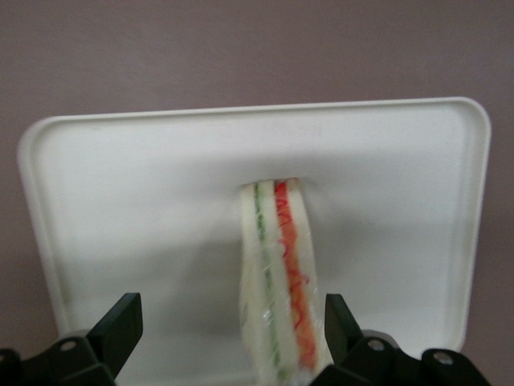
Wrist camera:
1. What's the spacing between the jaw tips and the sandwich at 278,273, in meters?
0.051 meters.
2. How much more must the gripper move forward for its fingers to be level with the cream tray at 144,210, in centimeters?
10.5 centimeters.
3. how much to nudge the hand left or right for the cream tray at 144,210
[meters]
Left 0.084 meters.
